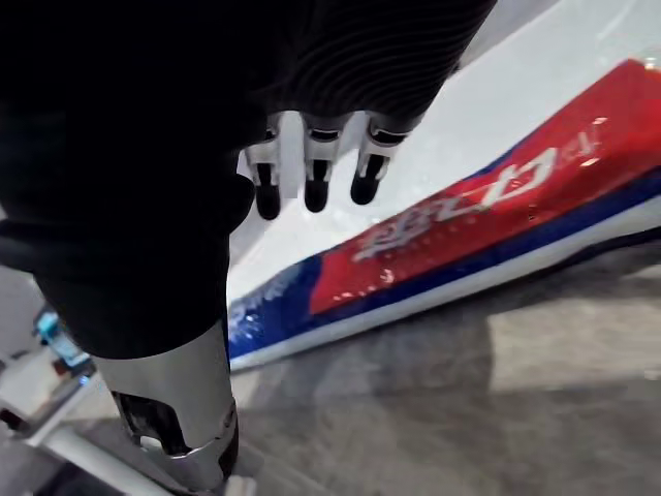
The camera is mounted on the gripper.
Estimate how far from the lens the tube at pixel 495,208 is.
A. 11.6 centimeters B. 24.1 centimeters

A. 11.6 centimeters

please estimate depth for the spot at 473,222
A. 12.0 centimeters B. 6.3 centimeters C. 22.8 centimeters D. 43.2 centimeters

A. 12.0 centimeters

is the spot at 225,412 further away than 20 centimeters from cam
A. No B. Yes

A. No

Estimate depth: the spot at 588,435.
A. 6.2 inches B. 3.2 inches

B. 3.2 inches

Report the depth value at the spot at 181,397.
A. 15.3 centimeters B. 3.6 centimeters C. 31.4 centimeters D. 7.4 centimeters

D. 7.4 centimeters

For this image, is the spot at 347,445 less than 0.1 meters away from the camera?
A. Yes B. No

B. No

